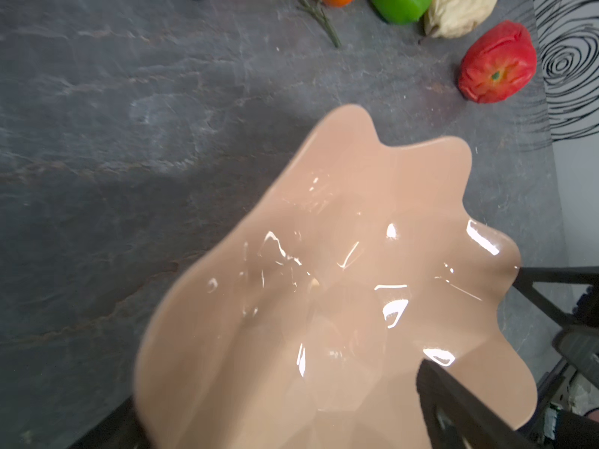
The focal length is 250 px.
How much distance separates the camera from the surface at 434,31? Round it. Write numbers in words.
Answer: Twenty-five centimetres
How much distance separates the camera from the surface at 192,39? Round it. Write numbers in words.
Answer: Fourteen centimetres
How much distance separates the camera from the surface at 209,104? Round it. Write numbers in words.
Answer: Fourteen centimetres
How much distance separates the camera from the surface at 366,256? Round it. Write numbers in words.
Answer: Eighteen centimetres
